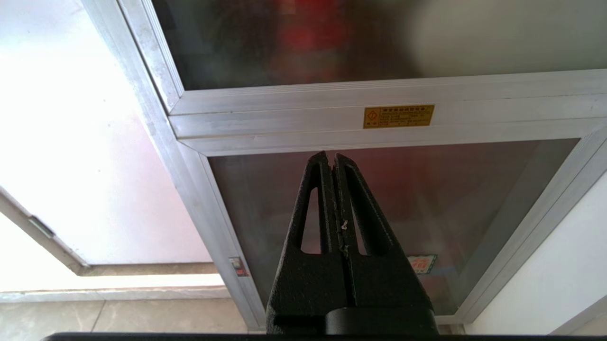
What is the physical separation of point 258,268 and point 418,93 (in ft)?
1.727

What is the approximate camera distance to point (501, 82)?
0.382m

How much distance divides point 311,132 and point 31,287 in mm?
1435

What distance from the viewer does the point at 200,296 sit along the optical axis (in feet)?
3.934

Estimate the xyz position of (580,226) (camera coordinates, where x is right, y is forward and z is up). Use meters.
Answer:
(0.496, 0.542, -0.098)

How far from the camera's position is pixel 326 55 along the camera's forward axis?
0.361 meters

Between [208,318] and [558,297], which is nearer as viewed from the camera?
[558,297]

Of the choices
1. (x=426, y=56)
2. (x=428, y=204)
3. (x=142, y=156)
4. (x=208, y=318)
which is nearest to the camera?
(x=426, y=56)

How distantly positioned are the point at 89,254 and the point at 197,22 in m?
1.114

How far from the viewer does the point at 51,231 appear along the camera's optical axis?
1.001m

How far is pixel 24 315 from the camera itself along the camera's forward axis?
1.199 meters

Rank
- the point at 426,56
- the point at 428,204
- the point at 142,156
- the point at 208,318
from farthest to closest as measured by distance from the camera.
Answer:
the point at 208,318 > the point at 142,156 > the point at 428,204 > the point at 426,56

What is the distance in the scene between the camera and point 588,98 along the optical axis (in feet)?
1.326

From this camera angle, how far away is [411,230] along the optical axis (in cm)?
61.2

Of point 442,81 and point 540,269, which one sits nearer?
point 442,81

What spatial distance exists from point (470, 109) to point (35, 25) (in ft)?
2.464

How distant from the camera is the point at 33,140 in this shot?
2.413 feet

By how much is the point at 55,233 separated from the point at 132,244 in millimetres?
242

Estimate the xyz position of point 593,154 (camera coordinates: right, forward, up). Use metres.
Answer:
(0.456, 0.476, 0.027)

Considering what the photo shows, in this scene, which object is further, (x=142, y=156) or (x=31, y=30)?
(x=142, y=156)

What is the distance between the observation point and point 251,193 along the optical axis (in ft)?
1.733

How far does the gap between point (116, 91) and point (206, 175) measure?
33.1cm

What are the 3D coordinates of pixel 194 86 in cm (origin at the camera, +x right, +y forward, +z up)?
(-14.0, 38.9, 10.9)
